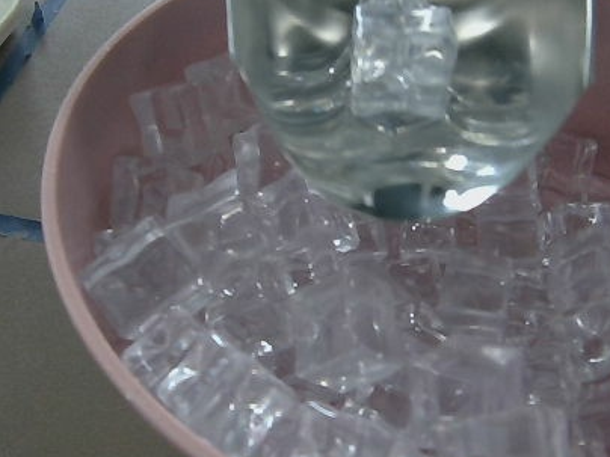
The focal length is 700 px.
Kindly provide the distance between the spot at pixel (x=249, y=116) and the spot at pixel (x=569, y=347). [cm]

11.7

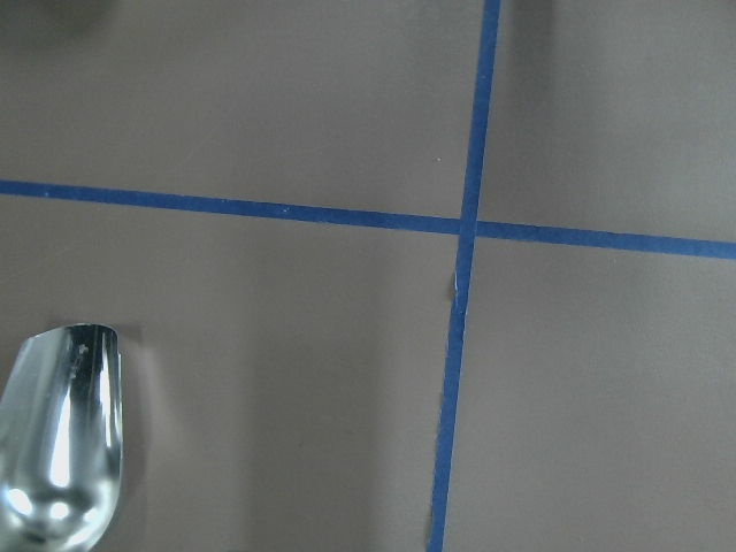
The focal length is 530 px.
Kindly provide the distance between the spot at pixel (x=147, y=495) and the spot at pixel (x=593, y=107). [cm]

38.6

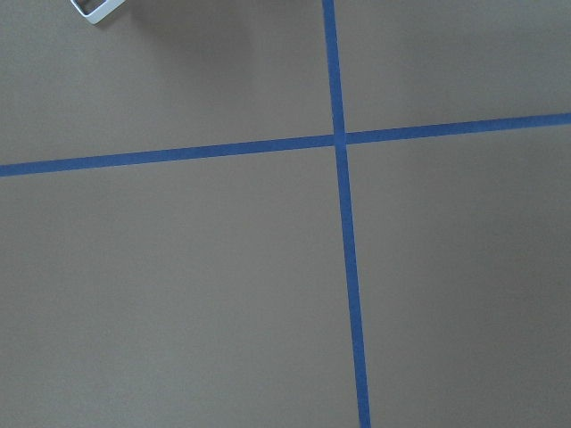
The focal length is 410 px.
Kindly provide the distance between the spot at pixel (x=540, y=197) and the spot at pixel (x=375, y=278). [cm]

15.8

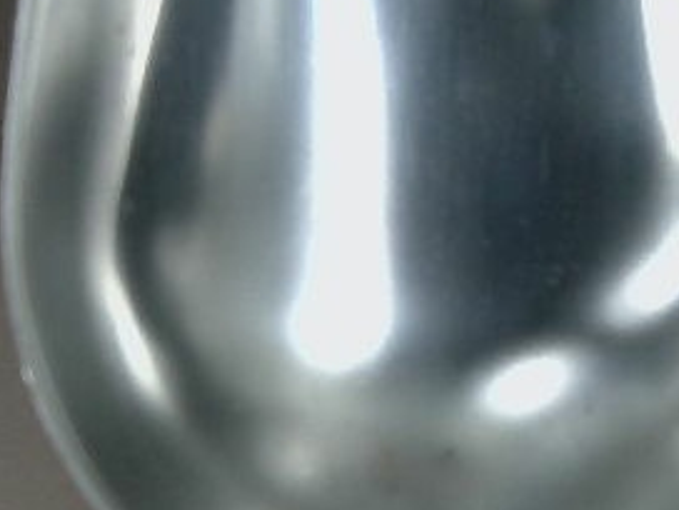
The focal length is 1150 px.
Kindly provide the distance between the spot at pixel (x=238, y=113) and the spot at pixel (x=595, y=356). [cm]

5.4

